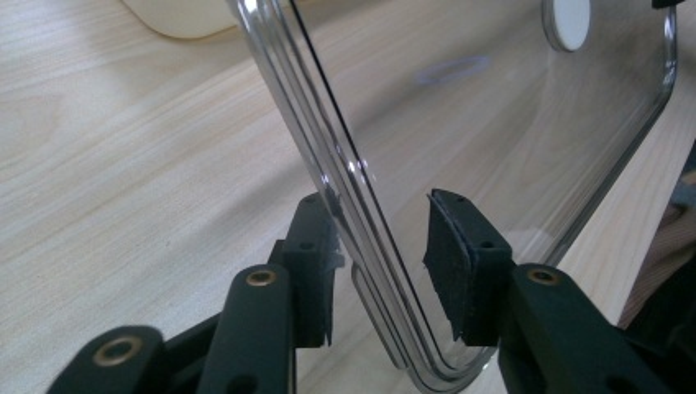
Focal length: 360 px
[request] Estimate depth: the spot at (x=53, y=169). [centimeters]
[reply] 15.0
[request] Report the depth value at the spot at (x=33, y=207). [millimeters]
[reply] 141
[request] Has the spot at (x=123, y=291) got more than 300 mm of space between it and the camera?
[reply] no
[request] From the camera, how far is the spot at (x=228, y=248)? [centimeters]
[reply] 14.9
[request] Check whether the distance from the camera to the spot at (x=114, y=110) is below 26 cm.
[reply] yes
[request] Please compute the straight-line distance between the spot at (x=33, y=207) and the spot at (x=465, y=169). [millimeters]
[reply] 198
